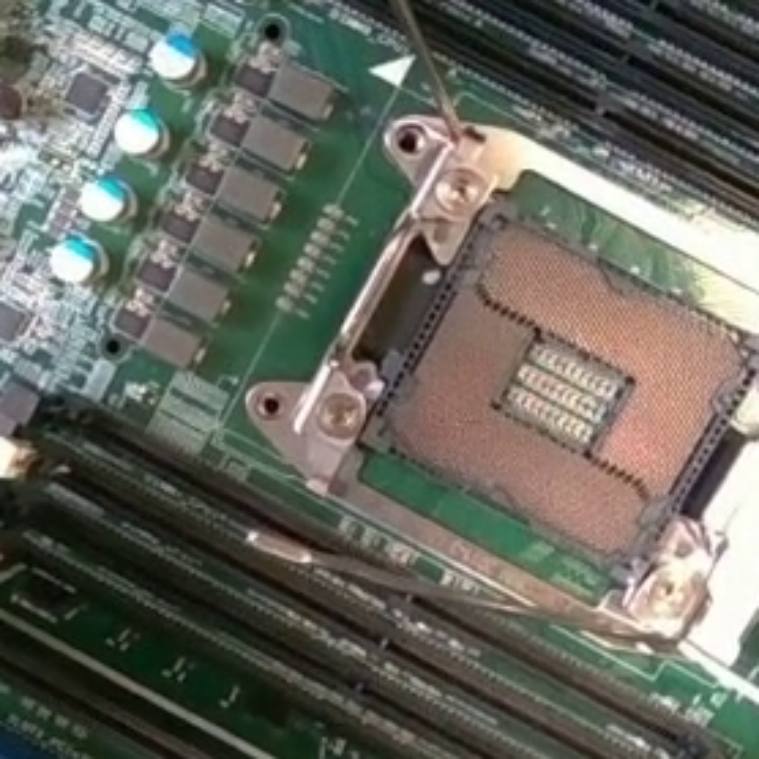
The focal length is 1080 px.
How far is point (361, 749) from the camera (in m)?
0.20
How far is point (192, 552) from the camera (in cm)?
20.8
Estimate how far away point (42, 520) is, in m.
0.21
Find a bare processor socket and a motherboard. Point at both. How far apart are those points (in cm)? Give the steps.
Bare processor socket: pixel (580, 389), depth ≈ 20.3 cm
Motherboard: pixel (61, 187), depth ≈ 20.8 cm
Offset in the image plane ≈ 10.7 cm
Depth offset = 20.8 − 20.3 = 0.5 cm
Distance = √(offset in the image plane² + depth offset²) = √(10.7² + 0.5²) = 10.7 cm
